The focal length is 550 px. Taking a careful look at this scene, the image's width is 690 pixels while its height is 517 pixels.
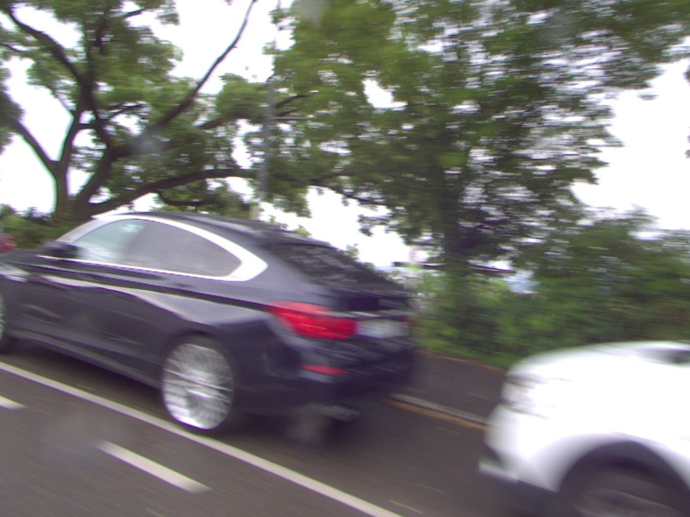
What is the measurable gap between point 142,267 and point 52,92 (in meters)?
13.9

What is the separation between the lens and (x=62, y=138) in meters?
16.2

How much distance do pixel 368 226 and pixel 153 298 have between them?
1386 cm

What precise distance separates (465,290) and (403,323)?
4.02 metres

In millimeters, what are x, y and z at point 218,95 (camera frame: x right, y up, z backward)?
(-3401, 4297, -15611)

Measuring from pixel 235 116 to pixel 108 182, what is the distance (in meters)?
4.24

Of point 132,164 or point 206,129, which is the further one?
point 132,164

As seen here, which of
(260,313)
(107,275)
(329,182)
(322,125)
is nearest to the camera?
(260,313)

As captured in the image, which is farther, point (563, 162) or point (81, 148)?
point (81, 148)

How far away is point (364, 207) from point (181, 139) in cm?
569

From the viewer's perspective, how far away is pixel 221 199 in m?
17.4

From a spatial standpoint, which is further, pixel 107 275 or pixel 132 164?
pixel 132 164

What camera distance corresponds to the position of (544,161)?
8.88 metres

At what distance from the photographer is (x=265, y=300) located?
13.1 feet

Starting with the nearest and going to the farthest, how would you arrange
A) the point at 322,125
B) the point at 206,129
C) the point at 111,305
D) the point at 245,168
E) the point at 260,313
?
the point at 260,313 < the point at 111,305 < the point at 322,125 < the point at 206,129 < the point at 245,168

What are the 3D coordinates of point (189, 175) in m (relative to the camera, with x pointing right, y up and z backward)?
(-4.51, 2.37, -16.93)

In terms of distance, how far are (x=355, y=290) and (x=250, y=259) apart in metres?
0.82

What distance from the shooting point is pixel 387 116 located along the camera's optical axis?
24.2 feet

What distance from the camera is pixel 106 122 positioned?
16739 mm

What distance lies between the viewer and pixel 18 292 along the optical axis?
219 inches

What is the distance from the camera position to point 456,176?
8255mm

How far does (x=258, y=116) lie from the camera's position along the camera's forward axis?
590 inches

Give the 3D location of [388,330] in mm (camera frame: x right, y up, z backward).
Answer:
(363, -561, -4410)
